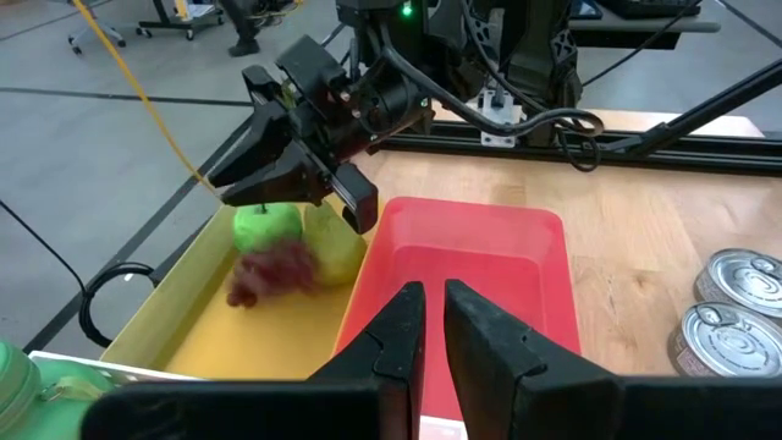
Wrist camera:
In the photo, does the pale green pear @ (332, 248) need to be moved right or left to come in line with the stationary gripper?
Right
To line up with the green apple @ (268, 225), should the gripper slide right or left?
Left
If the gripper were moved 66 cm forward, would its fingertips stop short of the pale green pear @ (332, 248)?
No
